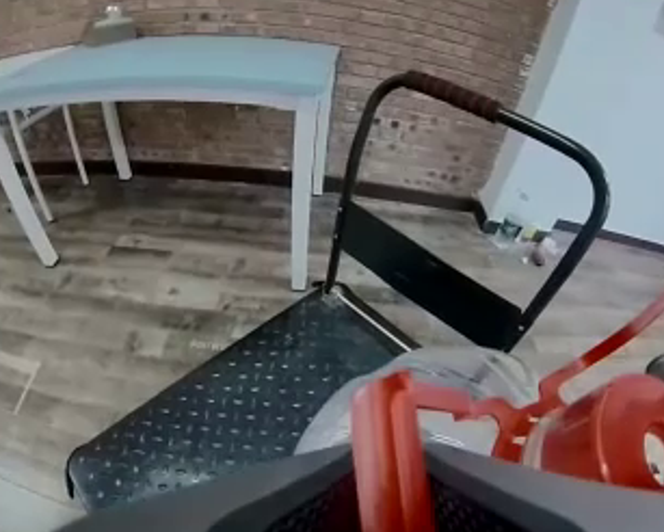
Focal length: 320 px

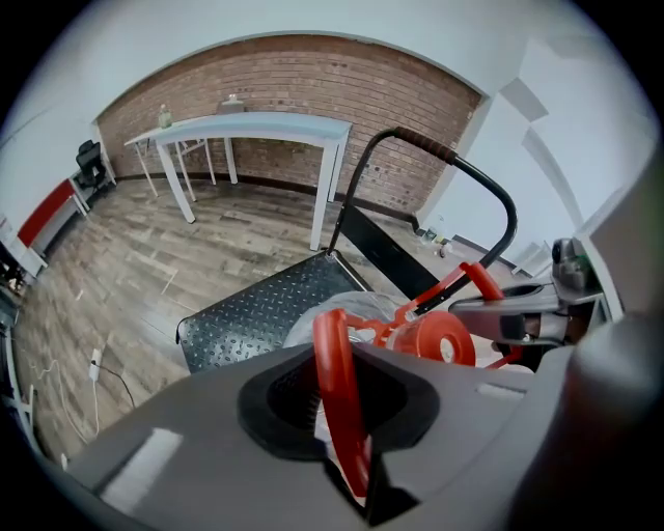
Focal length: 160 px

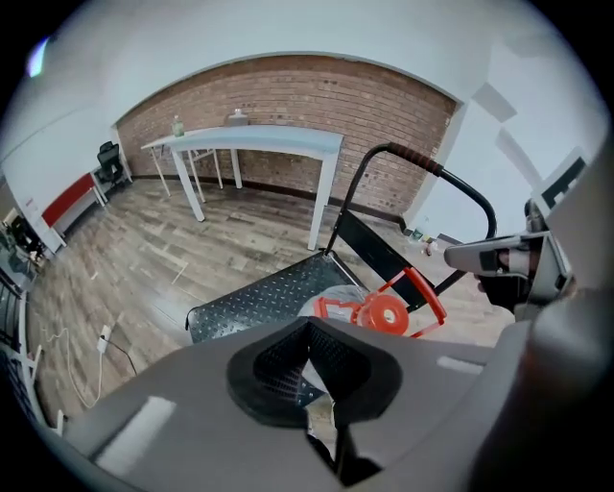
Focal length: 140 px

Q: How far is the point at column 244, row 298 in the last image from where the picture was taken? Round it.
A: 64 cm
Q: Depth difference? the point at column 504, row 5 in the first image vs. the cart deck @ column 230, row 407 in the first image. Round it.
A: 36 cm
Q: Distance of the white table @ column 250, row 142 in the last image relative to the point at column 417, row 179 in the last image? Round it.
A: 149 cm
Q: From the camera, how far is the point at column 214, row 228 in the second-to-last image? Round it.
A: 104 cm
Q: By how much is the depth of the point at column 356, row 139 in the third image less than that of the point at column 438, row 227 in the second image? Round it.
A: 19 cm
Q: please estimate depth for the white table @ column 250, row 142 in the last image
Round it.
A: 62 cm
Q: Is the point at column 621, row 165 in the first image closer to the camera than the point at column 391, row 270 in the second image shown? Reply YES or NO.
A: NO
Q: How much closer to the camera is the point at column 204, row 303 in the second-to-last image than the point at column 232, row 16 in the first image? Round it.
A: 50 cm
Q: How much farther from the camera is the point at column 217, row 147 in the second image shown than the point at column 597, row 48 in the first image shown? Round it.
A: 21 cm
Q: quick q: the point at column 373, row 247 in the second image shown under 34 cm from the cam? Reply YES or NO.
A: NO
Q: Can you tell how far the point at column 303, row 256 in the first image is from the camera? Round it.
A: 112 cm
